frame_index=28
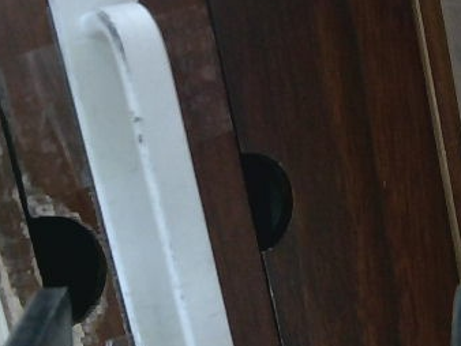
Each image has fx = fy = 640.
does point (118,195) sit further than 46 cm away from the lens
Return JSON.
{"result": false}
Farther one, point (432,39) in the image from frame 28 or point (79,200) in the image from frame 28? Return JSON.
{"result": "point (432,39) in the image from frame 28"}
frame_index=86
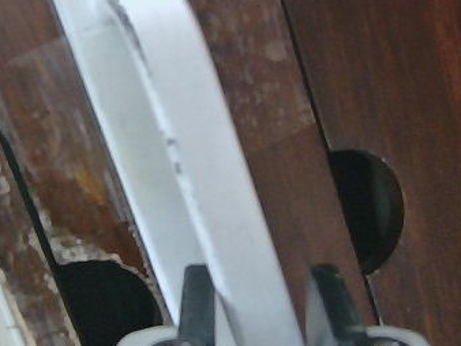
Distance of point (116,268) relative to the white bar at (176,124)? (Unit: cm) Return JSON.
{"result_cm": 5.2}
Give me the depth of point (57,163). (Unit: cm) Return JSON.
{"result_cm": 15.6}
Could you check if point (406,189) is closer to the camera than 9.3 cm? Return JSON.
{"result": false}
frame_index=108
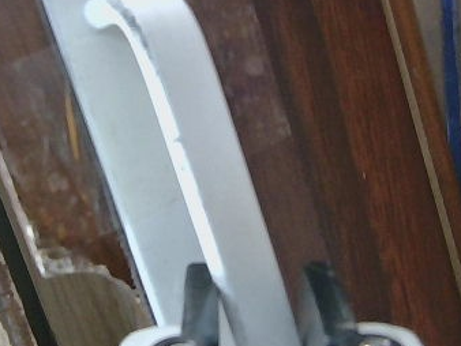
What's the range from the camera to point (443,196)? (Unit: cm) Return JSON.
{"result_cm": 28.9}
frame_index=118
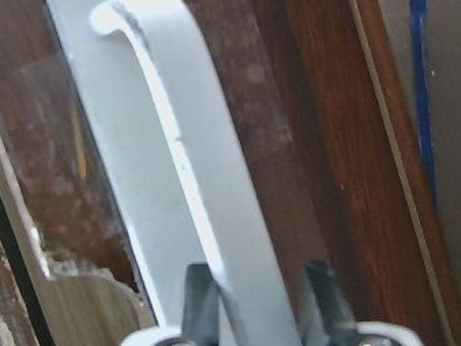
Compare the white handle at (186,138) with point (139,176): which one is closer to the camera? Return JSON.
{"result": "white handle at (186,138)"}
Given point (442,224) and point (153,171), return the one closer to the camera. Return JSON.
{"result": "point (153,171)"}
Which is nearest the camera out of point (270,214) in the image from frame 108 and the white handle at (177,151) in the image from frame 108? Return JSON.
{"result": "white handle at (177,151) in the image from frame 108"}
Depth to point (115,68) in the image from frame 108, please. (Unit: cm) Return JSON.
{"result_cm": 15.8}
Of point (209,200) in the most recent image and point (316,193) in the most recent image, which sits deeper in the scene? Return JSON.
{"result": "point (316,193) in the most recent image"}
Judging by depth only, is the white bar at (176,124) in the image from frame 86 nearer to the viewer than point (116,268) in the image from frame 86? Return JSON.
{"result": true}
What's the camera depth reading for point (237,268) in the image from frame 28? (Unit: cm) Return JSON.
{"result_cm": 24.3}
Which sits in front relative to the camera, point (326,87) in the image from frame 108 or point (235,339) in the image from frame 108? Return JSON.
{"result": "point (235,339) in the image from frame 108"}
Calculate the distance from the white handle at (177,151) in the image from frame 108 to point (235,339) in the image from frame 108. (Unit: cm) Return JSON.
{"result_cm": 4.4}
